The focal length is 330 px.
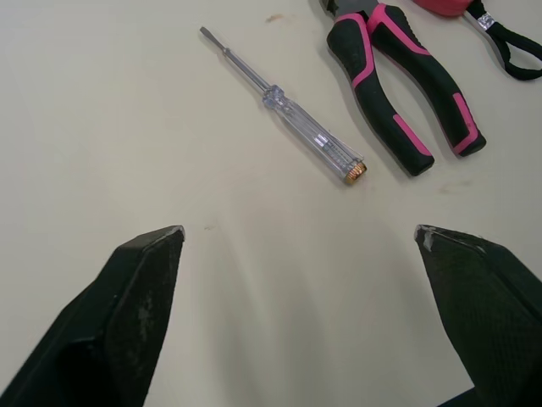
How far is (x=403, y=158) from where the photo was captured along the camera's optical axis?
169mm

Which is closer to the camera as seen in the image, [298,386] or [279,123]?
[298,386]

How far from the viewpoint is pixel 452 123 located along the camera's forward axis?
6.86 inches

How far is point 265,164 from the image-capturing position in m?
0.177

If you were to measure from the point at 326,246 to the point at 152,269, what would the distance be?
0.106m

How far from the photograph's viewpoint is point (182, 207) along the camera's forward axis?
6.68 inches

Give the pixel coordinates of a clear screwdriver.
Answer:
(284, 109)

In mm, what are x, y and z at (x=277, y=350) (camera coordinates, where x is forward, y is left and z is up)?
(152, -2, -67)

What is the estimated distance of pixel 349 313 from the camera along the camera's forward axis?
0.156 metres

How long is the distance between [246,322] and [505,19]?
0.238 meters

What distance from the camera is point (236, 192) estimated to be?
6.80 inches

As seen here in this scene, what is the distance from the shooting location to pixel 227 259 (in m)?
0.163

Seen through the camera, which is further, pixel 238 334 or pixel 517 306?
pixel 238 334

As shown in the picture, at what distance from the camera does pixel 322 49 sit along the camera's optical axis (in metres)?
0.197

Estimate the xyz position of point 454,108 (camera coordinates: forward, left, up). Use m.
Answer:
(0.173, -0.095, 0.050)

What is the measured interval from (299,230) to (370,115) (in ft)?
0.236

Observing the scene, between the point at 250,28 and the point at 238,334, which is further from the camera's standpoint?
the point at 250,28

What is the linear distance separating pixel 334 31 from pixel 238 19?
6.0cm
